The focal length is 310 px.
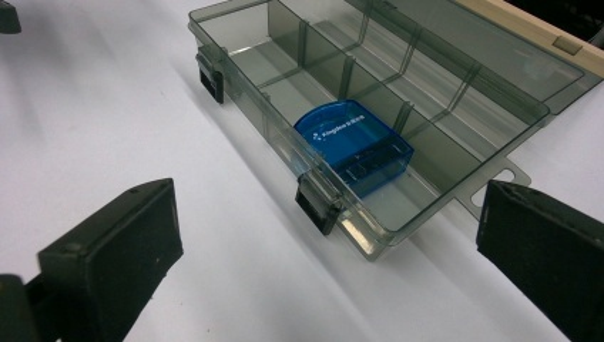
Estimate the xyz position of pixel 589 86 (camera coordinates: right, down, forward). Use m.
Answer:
(0.230, -0.067, 0.247)

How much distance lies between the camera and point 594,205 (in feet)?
0.611

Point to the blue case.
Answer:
(355,143)

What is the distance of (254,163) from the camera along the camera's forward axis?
0.633 feet

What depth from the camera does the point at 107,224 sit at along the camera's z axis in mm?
62

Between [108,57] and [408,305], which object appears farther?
[108,57]

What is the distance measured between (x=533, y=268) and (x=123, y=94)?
0.248 meters

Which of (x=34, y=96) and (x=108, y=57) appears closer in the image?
(x=34, y=96)

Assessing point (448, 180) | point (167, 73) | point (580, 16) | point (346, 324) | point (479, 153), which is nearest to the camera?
point (346, 324)

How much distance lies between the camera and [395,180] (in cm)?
18.9

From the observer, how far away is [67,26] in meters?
0.264

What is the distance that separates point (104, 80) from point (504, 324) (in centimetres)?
29.3

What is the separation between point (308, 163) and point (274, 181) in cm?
3.9

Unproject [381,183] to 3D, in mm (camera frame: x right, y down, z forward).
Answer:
(46, 7, 179)

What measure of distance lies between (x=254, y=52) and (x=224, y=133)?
0.088m

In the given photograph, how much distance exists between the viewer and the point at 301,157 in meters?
0.158

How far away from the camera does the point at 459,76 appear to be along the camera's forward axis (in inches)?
8.14

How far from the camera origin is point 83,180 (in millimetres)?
180
